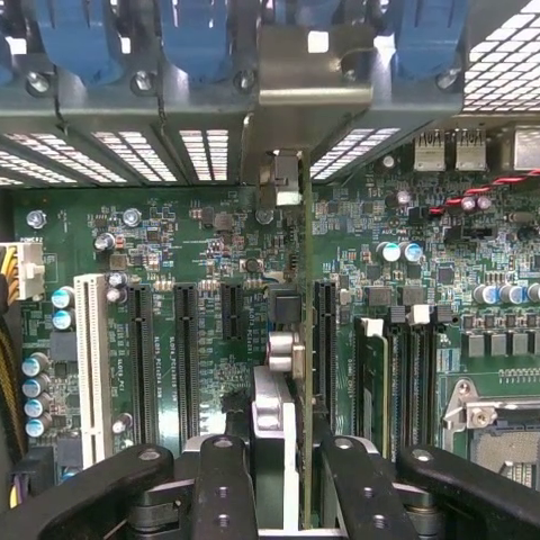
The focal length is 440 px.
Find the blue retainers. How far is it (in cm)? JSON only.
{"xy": [192, 34], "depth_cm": 7.5}
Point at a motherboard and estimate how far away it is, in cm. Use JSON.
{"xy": [226, 249], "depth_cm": 19.9}
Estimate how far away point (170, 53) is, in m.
0.078
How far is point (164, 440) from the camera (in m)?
0.202
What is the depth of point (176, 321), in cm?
19.9
